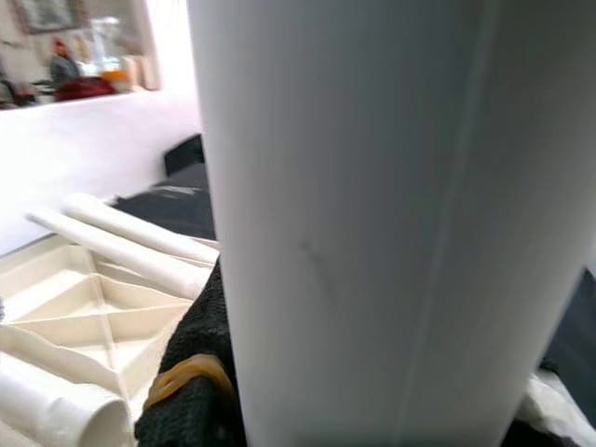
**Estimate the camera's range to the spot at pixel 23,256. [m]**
approximately 0.536 meters

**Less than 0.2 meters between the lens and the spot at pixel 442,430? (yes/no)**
yes

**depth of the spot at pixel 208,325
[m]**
approximately 0.072 meters

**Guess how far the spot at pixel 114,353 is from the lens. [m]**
approximately 0.367 meters

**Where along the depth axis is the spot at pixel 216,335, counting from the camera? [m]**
approximately 0.071 meters

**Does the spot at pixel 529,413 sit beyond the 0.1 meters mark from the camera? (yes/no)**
no

